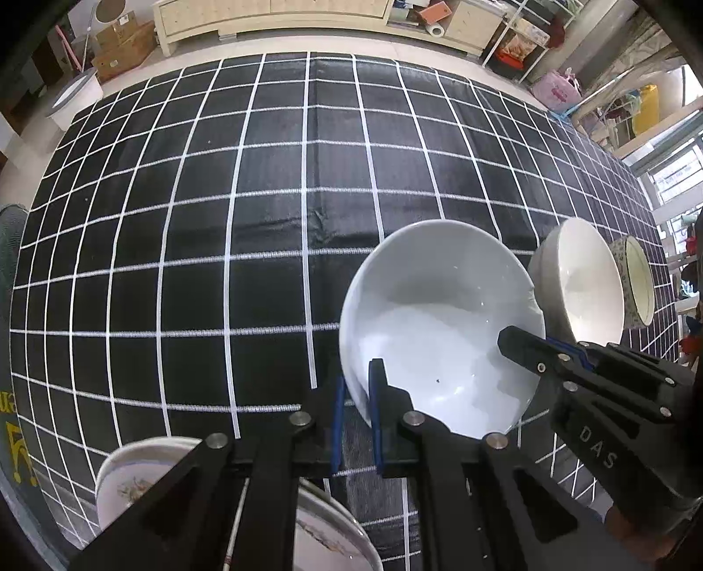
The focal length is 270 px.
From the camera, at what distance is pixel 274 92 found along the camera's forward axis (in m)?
0.20

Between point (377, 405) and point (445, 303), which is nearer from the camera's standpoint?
point (377, 405)

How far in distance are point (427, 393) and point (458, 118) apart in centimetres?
26.1

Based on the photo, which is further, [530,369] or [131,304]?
[131,304]

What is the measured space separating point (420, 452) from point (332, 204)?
157 mm

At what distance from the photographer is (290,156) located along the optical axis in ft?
0.60

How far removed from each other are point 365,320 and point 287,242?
0.238 feet

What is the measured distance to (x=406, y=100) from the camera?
221 millimetres

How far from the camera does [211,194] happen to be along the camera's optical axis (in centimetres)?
16.7

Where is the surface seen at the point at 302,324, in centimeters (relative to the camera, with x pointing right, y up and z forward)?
(-2.9, -2.3, 15.7)

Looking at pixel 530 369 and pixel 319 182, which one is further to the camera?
pixel 319 182

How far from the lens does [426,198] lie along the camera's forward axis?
7.59 inches

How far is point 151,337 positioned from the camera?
138 mm

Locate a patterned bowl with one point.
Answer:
[634, 281]

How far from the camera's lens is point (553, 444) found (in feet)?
0.53

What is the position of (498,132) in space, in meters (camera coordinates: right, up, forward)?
(0.164, 0.175, 0.236)

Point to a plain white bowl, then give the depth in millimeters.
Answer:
(439, 325), 157 millimeters

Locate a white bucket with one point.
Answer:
(73,96)

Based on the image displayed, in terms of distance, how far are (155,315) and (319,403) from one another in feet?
0.43

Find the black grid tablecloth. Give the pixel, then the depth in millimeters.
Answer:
(263, 219), 168 millimeters

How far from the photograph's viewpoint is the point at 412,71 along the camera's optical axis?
0.24 metres
